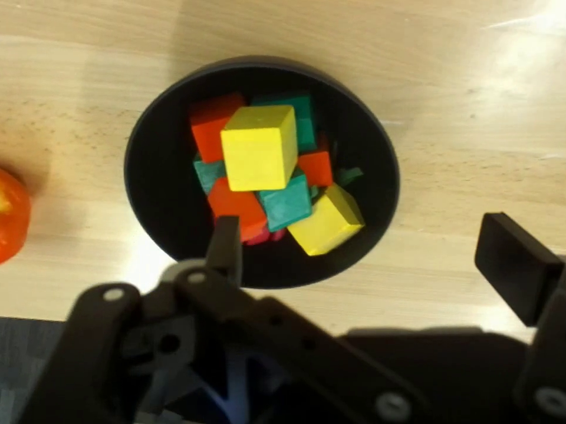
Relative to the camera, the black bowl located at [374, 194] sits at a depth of 28.2cm.
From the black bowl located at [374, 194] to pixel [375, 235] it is 2.7cm.
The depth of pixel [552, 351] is 7.7cm.
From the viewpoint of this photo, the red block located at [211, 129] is 25.8cm away.
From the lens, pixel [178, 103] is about 27.1cm away.
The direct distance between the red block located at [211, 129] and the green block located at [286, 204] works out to 6.3cm.
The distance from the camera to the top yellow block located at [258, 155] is 23.4cm.
